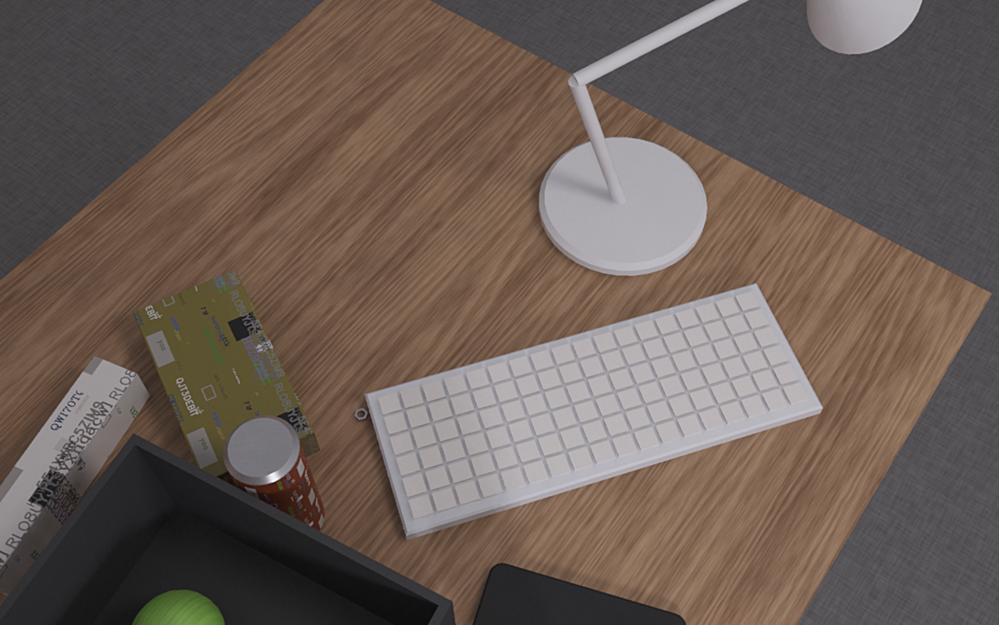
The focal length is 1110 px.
Who's closer to the camera, the can near (274, 468) or the keyboard near (586, 408)? can
Compute the depth of the box near (218, 368) in camera coordinates. I need it in m. No need to be exact. Just the number. 0.91
Camera-to-spot at pixel (396, 331) range, in m? No need to be exact. Just the number. 0.97
